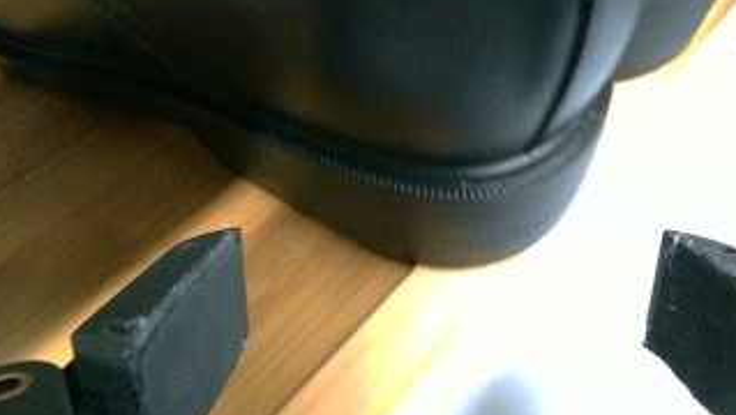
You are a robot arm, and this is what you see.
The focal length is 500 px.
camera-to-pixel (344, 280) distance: 5 inches.
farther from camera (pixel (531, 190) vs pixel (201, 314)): Pixel (531, 190).
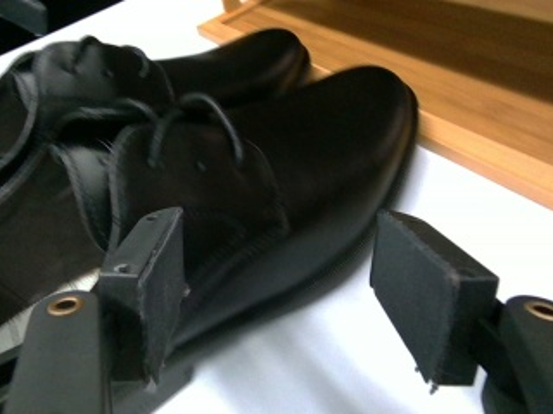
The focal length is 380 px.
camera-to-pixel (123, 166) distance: 5 inches.
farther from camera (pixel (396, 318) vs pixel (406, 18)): Pixel (406, 18).
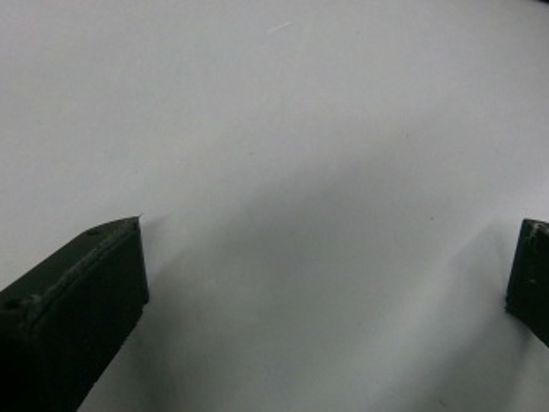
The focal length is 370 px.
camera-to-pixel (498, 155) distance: 5 inches.
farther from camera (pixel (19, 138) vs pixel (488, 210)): Pixel (19, 138).
